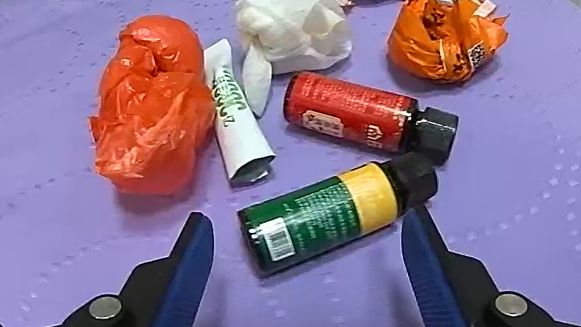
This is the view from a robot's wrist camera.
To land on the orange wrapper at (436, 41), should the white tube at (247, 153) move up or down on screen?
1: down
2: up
2
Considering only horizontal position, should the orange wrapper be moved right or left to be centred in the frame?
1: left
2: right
1
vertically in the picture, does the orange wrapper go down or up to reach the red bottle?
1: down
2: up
1
